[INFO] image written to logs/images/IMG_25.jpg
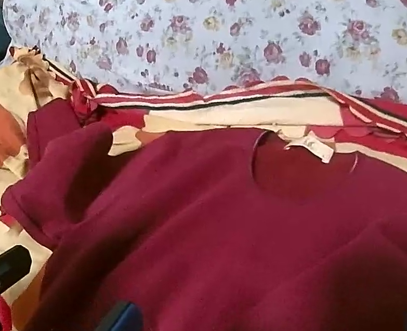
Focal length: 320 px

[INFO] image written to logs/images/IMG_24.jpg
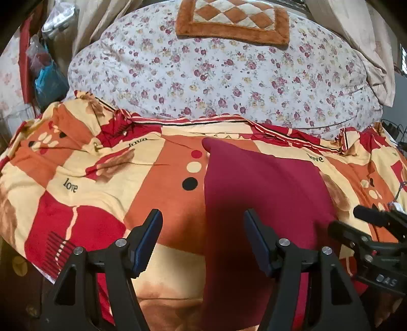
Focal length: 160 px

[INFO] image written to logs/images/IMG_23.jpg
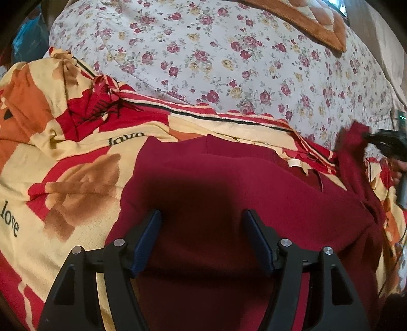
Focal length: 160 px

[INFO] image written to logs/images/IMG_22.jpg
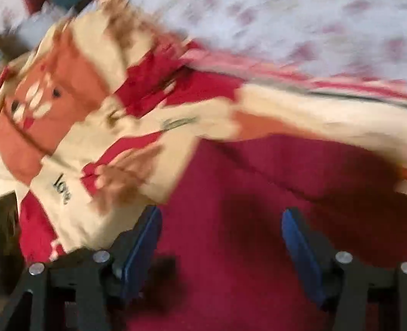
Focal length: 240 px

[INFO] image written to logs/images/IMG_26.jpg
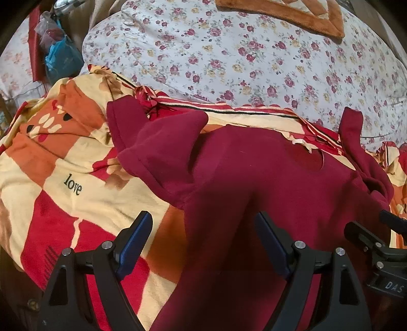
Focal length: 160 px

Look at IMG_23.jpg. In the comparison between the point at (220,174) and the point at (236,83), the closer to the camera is the point at (220,174).
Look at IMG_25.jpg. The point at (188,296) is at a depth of 0.189m.
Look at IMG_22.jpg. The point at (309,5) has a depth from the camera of 0.198m.
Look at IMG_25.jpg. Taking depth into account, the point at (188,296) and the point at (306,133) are 0.244m apart.
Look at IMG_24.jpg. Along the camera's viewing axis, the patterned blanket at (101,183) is 0.271m out.
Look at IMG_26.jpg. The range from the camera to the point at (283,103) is 0.325m.
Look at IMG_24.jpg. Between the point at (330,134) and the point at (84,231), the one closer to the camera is the point at (84,231).
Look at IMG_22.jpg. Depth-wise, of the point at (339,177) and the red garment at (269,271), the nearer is the red garment at (269,271).
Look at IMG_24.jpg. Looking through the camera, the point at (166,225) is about 0.211m away.
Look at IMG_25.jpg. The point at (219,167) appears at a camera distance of 0.306m.
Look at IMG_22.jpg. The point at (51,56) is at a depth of 0.349m.
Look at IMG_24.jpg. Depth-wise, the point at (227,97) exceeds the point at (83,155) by 0.116m.
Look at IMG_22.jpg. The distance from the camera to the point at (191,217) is 0.181m.
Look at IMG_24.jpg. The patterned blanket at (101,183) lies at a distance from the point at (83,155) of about 0.132m.
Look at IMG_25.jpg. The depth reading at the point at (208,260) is 0.217m.
